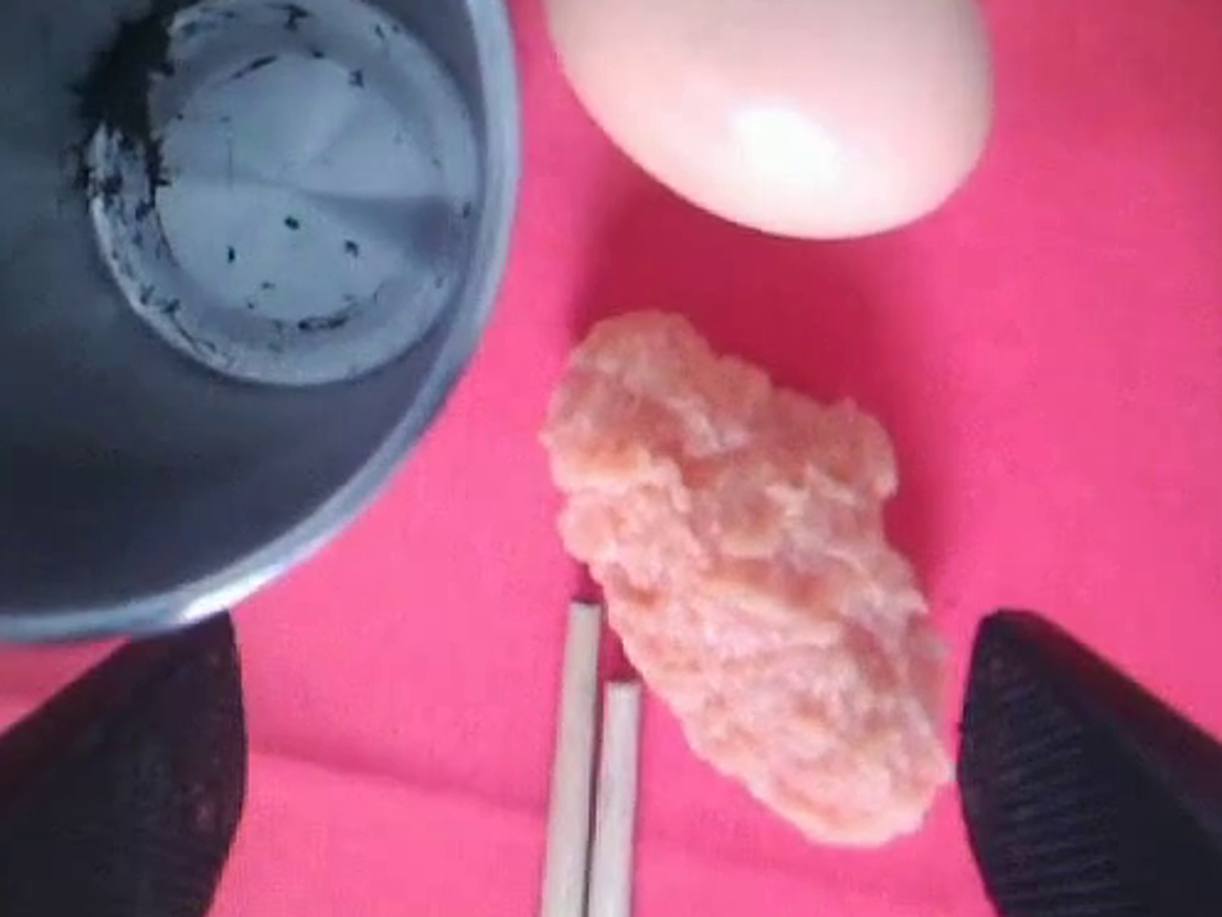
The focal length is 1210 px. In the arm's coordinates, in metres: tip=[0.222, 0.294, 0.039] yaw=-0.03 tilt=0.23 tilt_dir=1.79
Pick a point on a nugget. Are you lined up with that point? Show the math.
Nugget: pixel (747, 568)
Where the gripper would land: (622, 592)
Offset right in the image ≈ 0.016 m
Offset up in the image ≈ 0.005 m
Image right, in the arm's axes = (cos(yaw), sin(yaw)) = (cos(-0.03), sin(-0.03)) = (1.000, -0.030)
Image up, in the arm's axes = (-sin(yaw), cos(yaw)) = (0.030, 1.000)
Move = offset right · image right + offset up · image up = 0.016 · (1.000, -0.030) + 0.005 · (0.030, 1.000) = (0.016, 0.005) m
Goal = tip + move = (0.222, 0.294) + (0.016, 0.005) = (0.238, 0.299) m
Length of the move = √(0.016² + 0.005²) = 0.017 m
Lined up (within 0.02 m)? 0.017 < 0.02, so yes
